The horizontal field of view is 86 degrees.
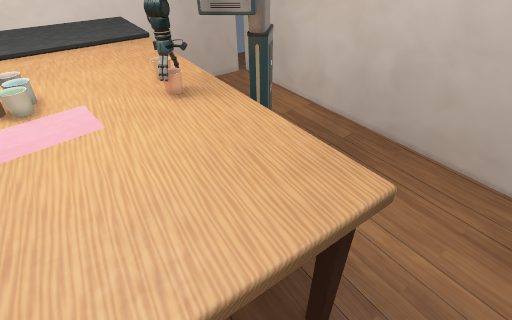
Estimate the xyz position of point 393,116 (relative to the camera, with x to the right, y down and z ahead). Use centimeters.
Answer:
(104.8, -33.2, 208.8)

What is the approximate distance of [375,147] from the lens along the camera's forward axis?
209.2 centimetres

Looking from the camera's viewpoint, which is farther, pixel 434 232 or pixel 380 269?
pixel 434 232

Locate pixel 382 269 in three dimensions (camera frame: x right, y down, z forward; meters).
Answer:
(0.596, 0.515, 1.289)

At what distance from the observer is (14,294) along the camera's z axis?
46.3 cm

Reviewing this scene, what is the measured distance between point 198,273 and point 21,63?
1.742 metres

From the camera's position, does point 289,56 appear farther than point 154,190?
Yes

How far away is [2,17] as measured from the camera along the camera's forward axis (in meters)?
2.135

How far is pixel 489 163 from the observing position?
1670mm

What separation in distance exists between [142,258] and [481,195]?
195.1 centimetres

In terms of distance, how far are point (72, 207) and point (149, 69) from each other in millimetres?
953

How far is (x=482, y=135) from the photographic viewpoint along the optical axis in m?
1.648

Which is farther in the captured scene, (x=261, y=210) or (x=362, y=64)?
(x=362, y=64)

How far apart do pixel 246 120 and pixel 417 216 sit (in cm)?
120.9

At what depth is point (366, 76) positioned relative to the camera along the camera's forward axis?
215.8 centimetres

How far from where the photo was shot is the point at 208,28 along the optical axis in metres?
3.085

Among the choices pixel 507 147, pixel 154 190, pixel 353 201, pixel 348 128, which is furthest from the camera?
pixel 348 128

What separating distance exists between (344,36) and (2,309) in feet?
7.924

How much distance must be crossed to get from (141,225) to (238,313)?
78.0cm

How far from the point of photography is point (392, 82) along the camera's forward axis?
199.8 centimetres

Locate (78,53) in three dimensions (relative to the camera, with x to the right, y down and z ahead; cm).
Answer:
(-107.0, -64.2, 165.1)

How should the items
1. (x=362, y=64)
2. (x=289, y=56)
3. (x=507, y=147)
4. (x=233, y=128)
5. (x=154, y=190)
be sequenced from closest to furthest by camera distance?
(x=154, y=190)
(x=233, y=128)
(x=507, y=147)
(x=362, y=64)
(x=289, y=56)

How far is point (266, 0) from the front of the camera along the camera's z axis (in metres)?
1.265
